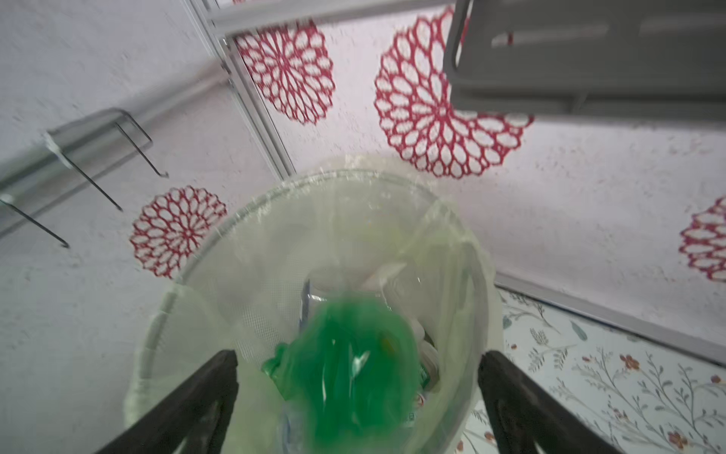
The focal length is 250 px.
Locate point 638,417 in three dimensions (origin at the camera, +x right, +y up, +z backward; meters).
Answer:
(0.339, -0.222, -0.309)

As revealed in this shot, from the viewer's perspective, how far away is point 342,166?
0.287 m

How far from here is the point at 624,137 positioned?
26.6 cm

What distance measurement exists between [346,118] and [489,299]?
36.3 cm

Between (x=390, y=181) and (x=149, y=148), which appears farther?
(x=149, y=148)

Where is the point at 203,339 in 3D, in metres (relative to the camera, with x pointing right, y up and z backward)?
(-0.144, -0.101, -0.233)

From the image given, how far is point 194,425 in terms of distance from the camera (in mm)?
73

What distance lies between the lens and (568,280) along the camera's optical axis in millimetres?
422

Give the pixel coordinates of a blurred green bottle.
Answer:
[346, 377]

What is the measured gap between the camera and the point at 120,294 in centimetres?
42.7

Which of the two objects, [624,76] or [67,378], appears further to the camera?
[67,378]

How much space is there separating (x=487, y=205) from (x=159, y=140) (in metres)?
0.546

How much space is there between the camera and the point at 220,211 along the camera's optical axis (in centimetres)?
54.0

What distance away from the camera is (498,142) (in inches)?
13.23

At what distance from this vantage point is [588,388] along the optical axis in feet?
1.104

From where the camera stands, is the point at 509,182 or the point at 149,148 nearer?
the point at 509,182

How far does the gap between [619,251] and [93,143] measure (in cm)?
72.8

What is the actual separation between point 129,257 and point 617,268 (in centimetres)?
76.1
